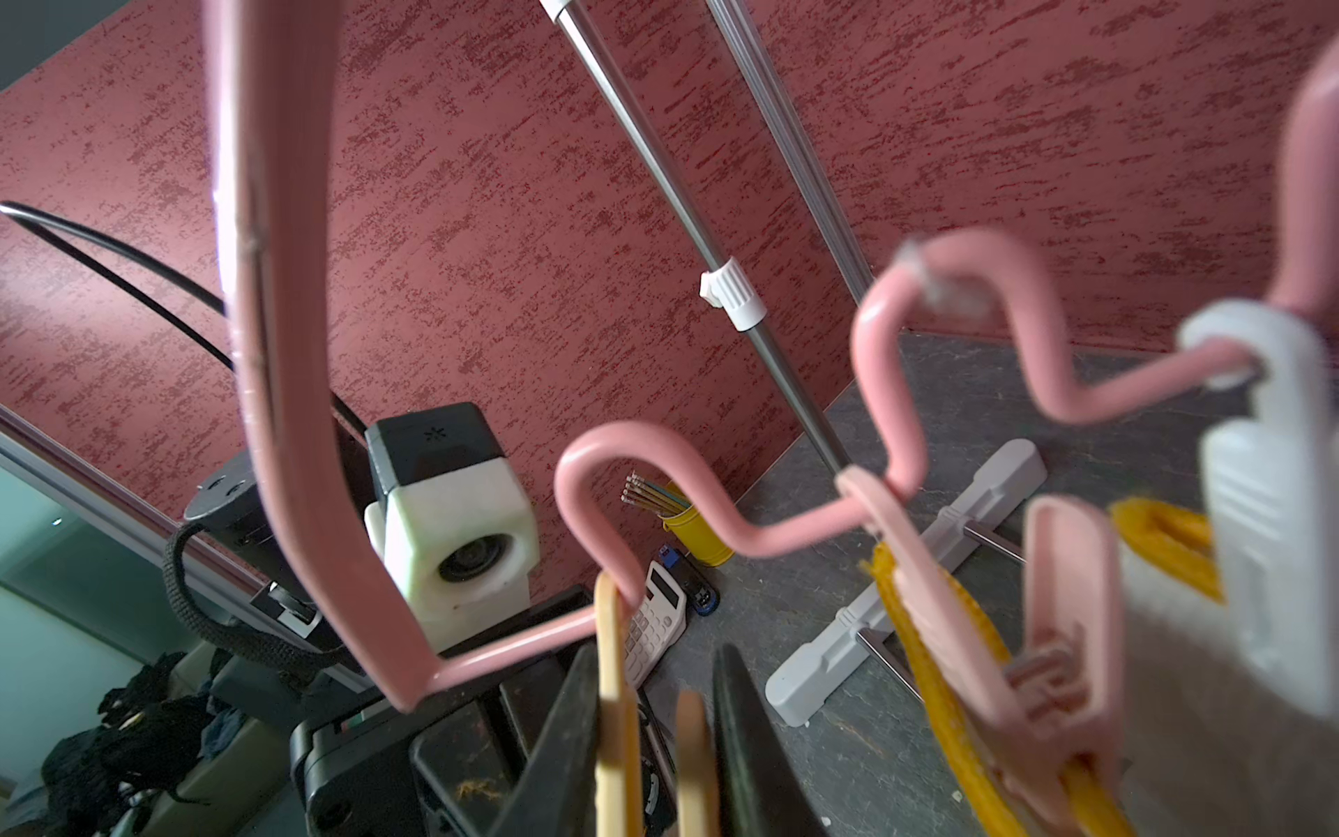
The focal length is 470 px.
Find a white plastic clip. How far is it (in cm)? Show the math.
Position in the image: (727, 289)
Edge pixels: (714, 270), (750, 329)
Size in the image = sqrt((750 - 714)^2 + (329 - 270)^2) = 69 px
Physical size: about 5.2 cm
Depth = focal length * physical size / size in the image = 470 * 5.2 / 69 = 35.4 cm
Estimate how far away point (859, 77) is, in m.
0.627
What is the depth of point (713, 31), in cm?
72.0
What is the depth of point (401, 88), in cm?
59.8
